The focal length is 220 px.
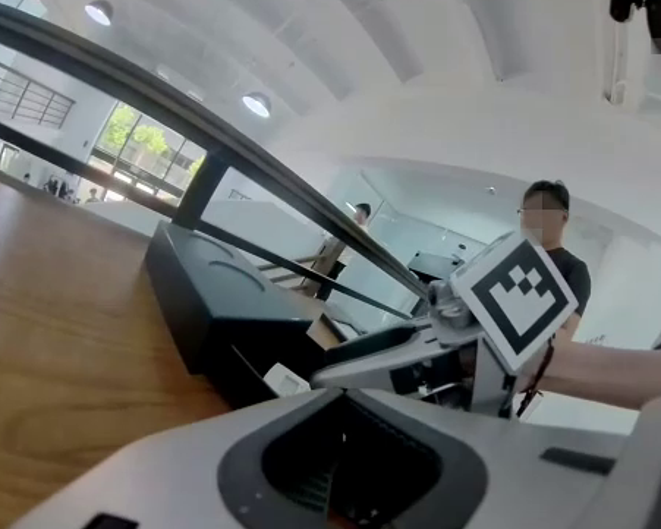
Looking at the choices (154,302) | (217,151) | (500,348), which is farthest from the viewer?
(217,151)

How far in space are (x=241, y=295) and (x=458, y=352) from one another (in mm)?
210

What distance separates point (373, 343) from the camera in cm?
20.2

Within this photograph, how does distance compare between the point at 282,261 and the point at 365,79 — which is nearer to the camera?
the point at 282,261

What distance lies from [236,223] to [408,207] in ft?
10.630

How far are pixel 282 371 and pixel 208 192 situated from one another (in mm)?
458

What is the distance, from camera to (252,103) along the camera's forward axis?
2990 mm

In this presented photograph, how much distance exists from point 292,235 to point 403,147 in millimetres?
1605

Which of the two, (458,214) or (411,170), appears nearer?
(411,170)

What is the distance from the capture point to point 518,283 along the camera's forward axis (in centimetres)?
10.8

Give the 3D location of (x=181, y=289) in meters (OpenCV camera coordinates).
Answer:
(-0.152, 0.023, 0.200)

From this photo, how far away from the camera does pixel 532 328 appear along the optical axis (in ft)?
0.323

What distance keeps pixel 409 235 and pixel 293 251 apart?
2425 millimetres

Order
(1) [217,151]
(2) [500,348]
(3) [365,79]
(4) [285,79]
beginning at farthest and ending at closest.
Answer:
(4) [285,79] → (3) [365,79] → (1) [217,151] → (2) [500,348]

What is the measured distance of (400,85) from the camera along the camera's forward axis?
2806mm

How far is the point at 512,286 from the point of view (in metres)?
0.108

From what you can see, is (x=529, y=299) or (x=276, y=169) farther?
(x=276, y=169)

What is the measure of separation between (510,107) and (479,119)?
0.346m

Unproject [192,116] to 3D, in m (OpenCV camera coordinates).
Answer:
(-0.285, -0.311, 0.376)

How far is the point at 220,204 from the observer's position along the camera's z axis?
184.1 cm

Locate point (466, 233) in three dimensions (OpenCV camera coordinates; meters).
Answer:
(2.210, -0.529, 3.258)

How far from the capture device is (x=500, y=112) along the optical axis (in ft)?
5.333

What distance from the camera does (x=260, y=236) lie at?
216.2 cm
